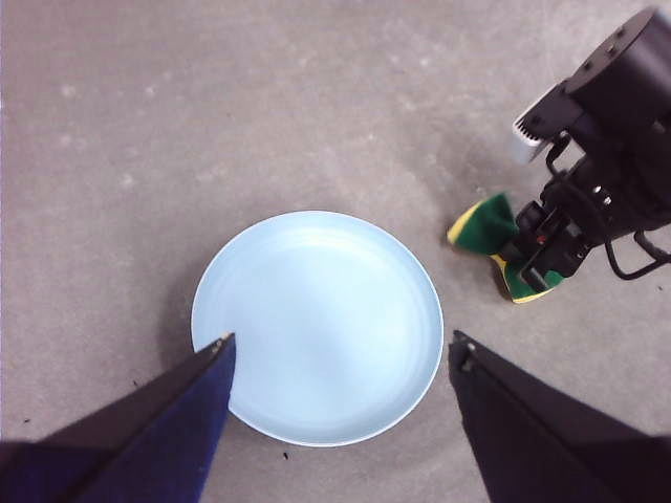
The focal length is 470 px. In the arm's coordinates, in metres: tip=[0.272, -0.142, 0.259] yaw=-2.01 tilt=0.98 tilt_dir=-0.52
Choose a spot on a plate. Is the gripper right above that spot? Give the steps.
Plate: pixel (329, 306)
Where the gripper would land: (302, 497)
Offset right in the picture ≈ 0.017 m
Offset up in the picture ≈ 0.146 m
Picture right, in the arm's axes = (cos(yaw), sin(yaw)) = (cos(-2.01), sin(-2.01)) = (-0.425, -0.905)
Picture up, in the arm's axes = (-sin(yaw), cos(yaw)) = (0.905, -0.425)
Move = offset right * picture right + offset up * picture up = 0.017 * (-0.425, -0.905) + 0.146 * (0.905, -0.425) = (0.125, -0.077) m
Goal = tip + move = (0.272, -0.142) + (0.125, -0.077) = (0.397, -0.219) m
Distance to move = sqrt(0.125^2 + (-0.077)^2) = 0.147 m
Lined up (within 0.02 m)? 0.147 >= 0.02, so no
